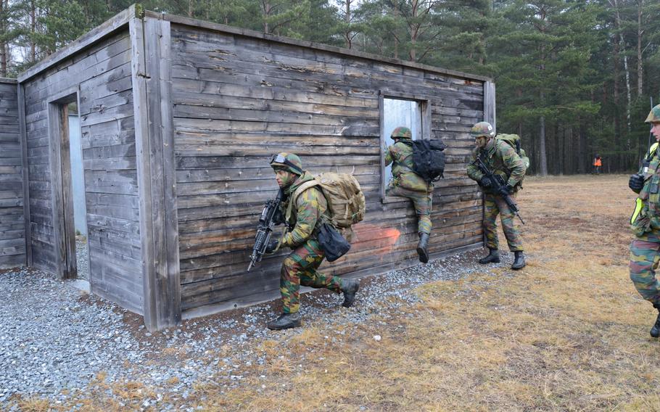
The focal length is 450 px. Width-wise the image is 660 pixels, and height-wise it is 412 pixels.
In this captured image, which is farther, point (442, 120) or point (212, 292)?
point (442, 120)

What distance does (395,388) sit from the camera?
367 centimetres

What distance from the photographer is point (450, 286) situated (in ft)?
22.1

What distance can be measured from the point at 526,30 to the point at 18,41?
3100cm

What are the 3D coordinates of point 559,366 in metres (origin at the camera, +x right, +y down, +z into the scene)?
(2.05, 1.44, 4.04)

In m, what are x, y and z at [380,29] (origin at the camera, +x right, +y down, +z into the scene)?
(2.69, -9.43, 24.16)

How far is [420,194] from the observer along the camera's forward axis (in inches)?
296

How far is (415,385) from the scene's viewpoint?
12.2ft

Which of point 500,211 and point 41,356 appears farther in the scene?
point 500,211

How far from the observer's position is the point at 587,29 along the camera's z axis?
32.2 meters

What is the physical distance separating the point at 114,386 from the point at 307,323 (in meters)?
2.09

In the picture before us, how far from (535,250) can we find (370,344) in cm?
581

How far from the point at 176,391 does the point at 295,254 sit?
1820 millimetres

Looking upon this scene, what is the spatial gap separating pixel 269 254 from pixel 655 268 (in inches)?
159

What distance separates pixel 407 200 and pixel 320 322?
10.3 ft

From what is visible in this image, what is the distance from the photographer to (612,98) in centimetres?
3594

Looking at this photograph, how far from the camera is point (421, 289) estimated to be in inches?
259

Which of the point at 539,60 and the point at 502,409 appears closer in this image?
the point at 502,409

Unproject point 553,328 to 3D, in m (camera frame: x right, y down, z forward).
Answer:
(2.46, 1.35, 4.98)

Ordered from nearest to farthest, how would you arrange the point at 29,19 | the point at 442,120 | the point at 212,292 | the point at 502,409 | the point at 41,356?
1. the point at 502,409
2. the point at 41,356
3. the point at 212,292
4. the point at 442,120
5. the point at 29,19

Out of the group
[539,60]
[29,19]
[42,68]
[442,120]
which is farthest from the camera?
[539,60]

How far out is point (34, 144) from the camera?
760cm

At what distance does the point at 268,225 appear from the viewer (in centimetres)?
503
